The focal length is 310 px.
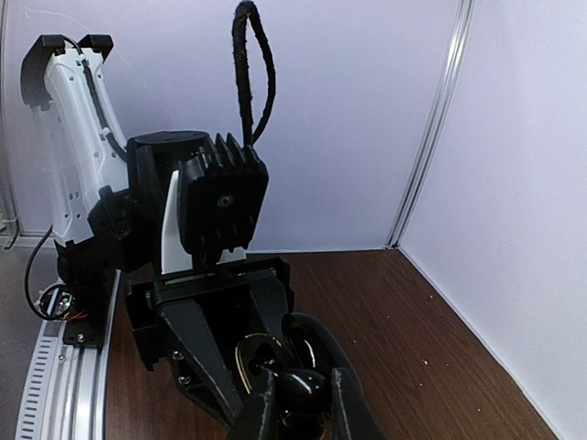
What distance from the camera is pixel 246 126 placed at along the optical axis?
14.0cm

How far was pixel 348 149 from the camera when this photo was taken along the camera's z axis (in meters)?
0.71

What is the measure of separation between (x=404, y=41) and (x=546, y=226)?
0.51 meters

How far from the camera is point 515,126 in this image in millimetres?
528

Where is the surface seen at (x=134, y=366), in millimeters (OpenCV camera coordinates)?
(-239, 216, 375)

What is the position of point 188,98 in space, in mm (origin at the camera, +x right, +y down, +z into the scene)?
(-210, -229, 542)

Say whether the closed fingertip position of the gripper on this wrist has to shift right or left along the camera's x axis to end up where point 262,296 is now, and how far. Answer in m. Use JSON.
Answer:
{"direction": "left", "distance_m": 0.020}

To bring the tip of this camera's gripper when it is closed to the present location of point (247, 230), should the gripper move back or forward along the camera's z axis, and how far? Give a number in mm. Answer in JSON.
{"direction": "forward", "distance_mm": 52}

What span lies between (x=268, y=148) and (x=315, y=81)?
0.579 feet

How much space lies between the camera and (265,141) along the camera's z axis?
638 millimetres

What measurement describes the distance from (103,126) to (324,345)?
0.916ft

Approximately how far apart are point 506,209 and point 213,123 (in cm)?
63.4

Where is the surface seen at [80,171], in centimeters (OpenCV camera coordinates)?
(-21.4, -4.6, 25.2)

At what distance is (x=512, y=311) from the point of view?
525mm

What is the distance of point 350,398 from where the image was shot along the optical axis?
7.2 centimetres

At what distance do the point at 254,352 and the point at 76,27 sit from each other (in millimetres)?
623

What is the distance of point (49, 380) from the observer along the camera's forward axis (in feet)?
0.98

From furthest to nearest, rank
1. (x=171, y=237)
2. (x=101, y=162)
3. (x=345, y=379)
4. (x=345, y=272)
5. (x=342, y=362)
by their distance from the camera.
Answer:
(x=345, y=272) → (x=101, y=162) → (x=171, y=237) → (x=342, y=362) → (x=345, y=379)

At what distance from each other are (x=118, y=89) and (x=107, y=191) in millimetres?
369

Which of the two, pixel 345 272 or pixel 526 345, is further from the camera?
pixel 345 272

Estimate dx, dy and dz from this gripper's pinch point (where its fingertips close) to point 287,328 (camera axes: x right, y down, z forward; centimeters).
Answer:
(-0.6, -0.7, 3.6)

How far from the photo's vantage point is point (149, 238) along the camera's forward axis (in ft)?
0.82

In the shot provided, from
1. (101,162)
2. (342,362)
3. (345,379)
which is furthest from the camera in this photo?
(101,162)

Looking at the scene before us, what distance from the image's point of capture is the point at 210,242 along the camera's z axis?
139 mm

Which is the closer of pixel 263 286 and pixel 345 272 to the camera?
pixel 263 286

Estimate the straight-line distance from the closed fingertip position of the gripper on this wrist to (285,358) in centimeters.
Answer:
3.0

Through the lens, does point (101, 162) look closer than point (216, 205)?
No
